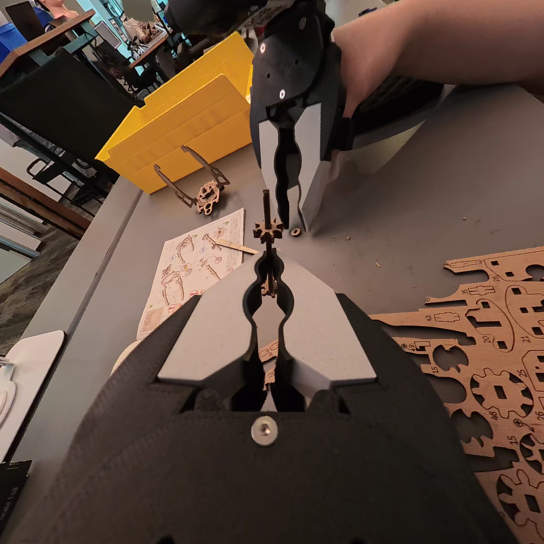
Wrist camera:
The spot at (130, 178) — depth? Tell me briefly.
It's about 17.6 inches away.
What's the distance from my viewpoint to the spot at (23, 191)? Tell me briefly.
That's 82.7 inches.
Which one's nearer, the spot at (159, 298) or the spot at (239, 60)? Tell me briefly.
Should be the spot at (159, 298).
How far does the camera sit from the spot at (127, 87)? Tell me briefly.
Close to 145.4 inches.
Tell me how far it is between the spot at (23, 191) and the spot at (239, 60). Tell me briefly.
roughly 109.8 inches
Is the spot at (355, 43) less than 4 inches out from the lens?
No.
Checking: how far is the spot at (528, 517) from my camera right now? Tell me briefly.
It's about 3.8 inches away.
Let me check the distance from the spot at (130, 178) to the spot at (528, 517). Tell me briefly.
About 23.4 inches.
